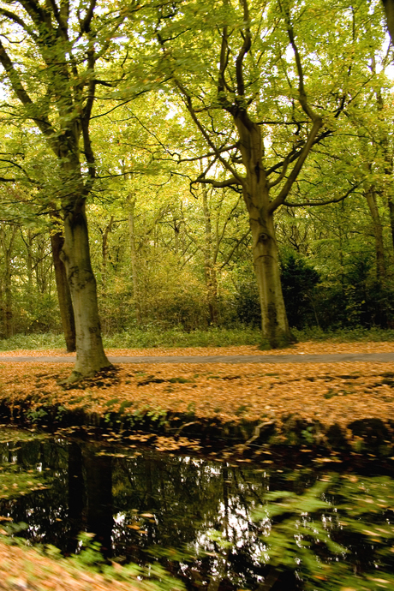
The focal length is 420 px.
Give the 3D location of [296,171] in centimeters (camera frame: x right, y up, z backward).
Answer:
(328, 407, -1377)

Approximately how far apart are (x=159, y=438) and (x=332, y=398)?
3034mm

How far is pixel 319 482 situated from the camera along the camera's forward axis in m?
4.96

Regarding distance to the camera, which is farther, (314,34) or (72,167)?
(314,34)

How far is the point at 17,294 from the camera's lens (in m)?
34.4

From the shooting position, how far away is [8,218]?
9938mm

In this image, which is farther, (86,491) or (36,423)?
(36,423)

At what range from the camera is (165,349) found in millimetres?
17719

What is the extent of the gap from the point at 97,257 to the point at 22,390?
23.8 meters

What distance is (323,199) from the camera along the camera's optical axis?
17562 mm

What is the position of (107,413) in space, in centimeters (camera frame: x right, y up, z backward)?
(-176, -232, -825)

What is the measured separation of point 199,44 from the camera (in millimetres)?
11117

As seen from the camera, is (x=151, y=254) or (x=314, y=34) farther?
(x=151, y=254)

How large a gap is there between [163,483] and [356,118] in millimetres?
14629

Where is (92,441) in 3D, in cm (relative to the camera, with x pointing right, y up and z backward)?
(-191, -265, -762)

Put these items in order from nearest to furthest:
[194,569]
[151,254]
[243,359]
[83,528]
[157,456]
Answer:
[194,569]
[83,528]
[157,456]
[243,359]
[151,254]

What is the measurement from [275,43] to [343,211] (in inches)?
333

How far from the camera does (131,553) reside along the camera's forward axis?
12.5 feet

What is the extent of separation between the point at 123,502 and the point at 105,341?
17.3 m

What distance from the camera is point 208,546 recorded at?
3.87 meters

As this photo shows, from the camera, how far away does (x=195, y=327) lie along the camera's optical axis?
24266 mm

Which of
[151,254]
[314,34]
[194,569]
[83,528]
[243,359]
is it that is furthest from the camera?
[151,254]

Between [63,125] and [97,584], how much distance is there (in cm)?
868
